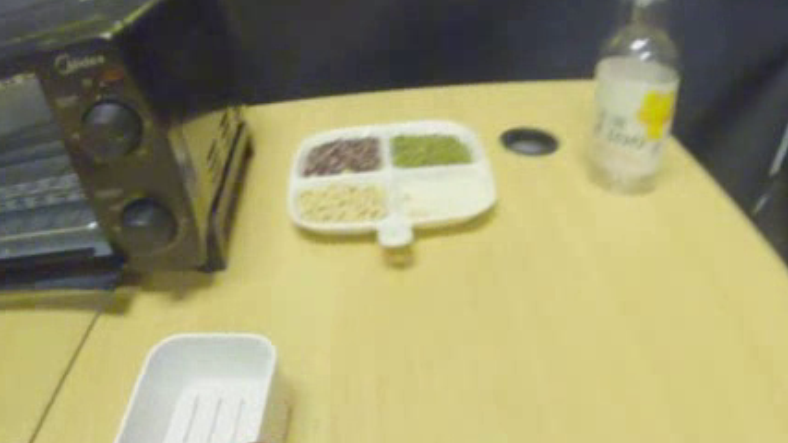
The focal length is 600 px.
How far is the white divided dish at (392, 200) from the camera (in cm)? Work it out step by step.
Real span ≈ 15.9 cm
Edge pixels: (288, 194), (490, 176)
Apparent span = sqrt((490 - 288)^2 + (194 - 176)^2) = 203 px
Distance from the camera = focal length * real span / apparent span = 600 * 15.9 / 203 = 47.0 cm
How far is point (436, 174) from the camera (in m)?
0.455
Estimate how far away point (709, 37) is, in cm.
61.5
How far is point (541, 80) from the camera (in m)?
0.684
